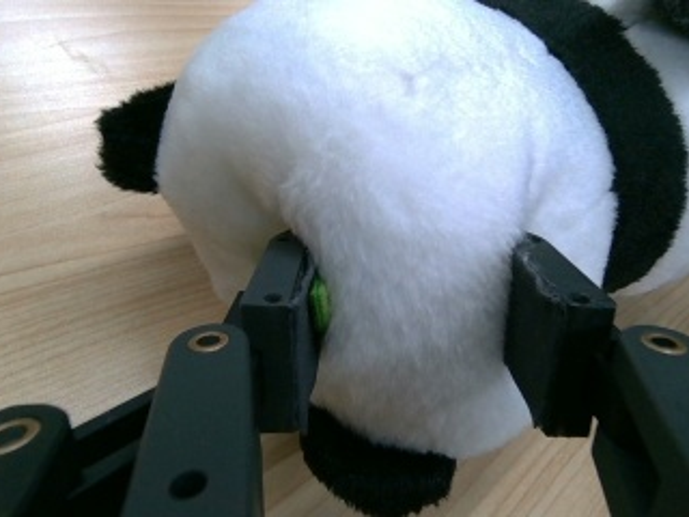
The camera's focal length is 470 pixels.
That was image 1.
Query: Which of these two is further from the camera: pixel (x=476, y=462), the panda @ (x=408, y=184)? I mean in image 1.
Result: Pixel (x=476, y=462)
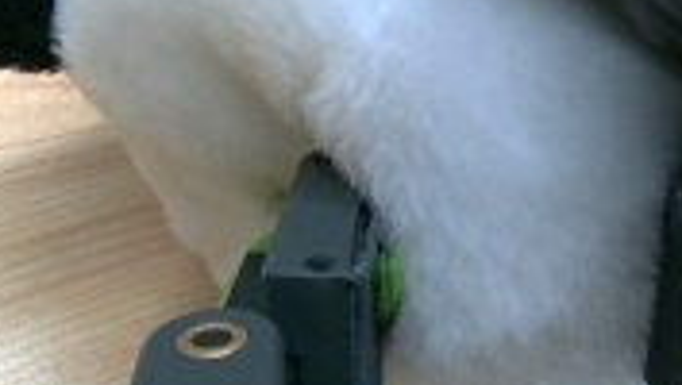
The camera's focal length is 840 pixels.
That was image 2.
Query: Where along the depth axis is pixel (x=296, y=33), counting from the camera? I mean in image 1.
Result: 9.0 centimetres
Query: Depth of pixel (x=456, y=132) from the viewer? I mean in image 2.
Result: 8.3 centimetres
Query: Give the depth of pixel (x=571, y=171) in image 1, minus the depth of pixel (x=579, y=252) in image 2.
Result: 2.0 centimetres
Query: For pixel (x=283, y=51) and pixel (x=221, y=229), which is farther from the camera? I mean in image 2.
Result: Pixel (x=221, y=229)
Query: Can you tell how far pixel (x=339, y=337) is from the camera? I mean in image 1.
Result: 8.7 centimetres
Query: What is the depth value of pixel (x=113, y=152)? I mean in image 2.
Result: 17.7 centimetres
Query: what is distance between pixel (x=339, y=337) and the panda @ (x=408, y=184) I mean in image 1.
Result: 3.1 centimetres
